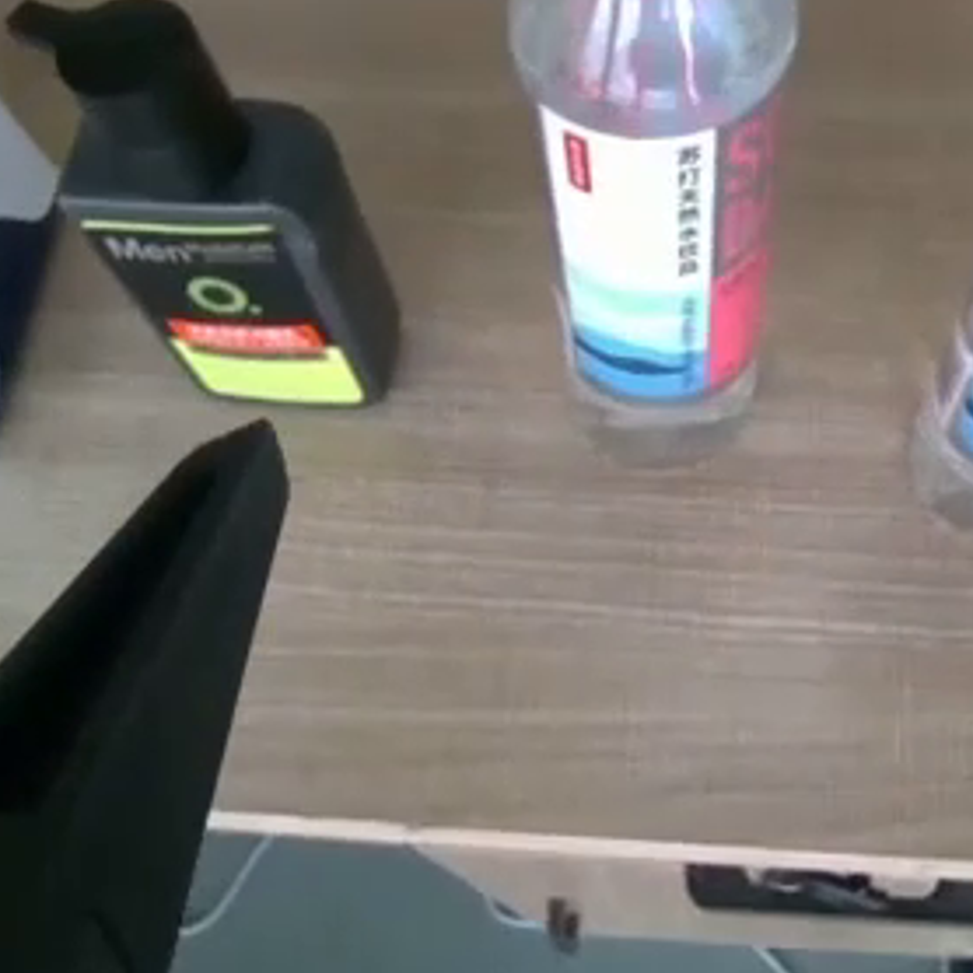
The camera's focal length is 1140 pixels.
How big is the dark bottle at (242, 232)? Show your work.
True size ≈ 13.6 cm
Endpoints: (71, 10), (373, 401)
Size in pixels = √((373 - 71)² + (401 - 10)²) = 494 px
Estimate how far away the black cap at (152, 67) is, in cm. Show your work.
True size ≈ 3.1 cm
Endpoints: (90, 121), (193, 33)
Size in pixels = √((193 - 90)² + (121 - 33)²) = 135 px
Depth = focal length · true size / size in pixels = 1140 · 3.1 / 135 = 26.2 cm
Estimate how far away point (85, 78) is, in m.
0.25
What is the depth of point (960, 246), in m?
0.39
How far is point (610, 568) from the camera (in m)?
0.35
